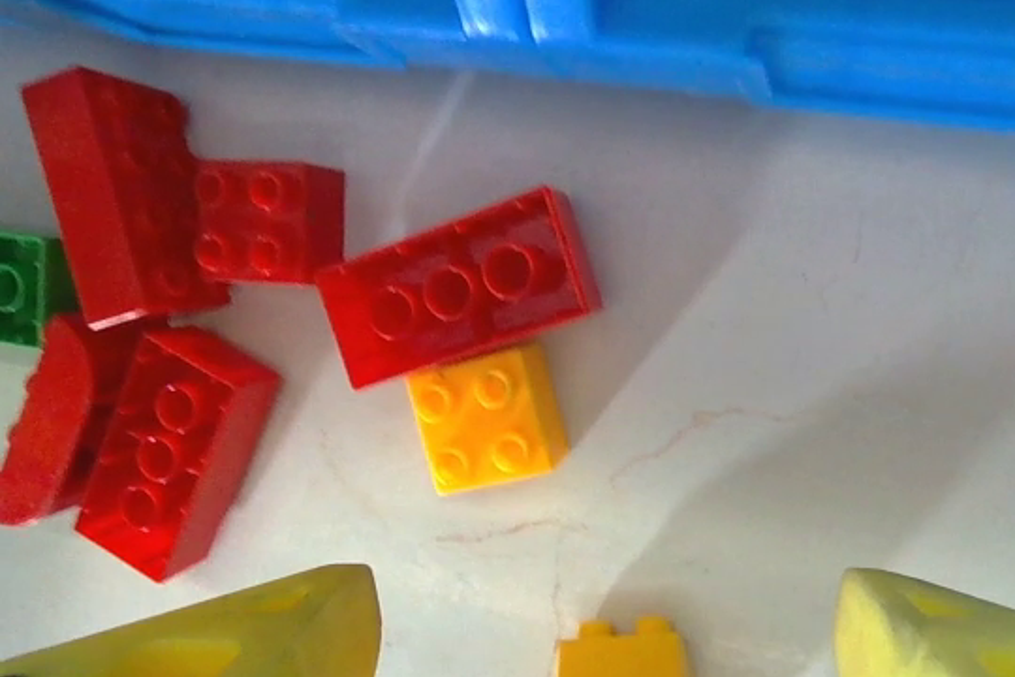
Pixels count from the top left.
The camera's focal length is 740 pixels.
[request] If a spotlight sweeping sideways lit the yellow brick at [485, 412] first and then the green studded brick at [34, 277], which way was it moving, left or right?
[reply] Left.
[request] If the arm picks up objects in order from the right of the image to the left, which does it grab first, the yellow brick at [485, 412] or the green studded brick at [34, 277]?
[reply] The yellow brick.
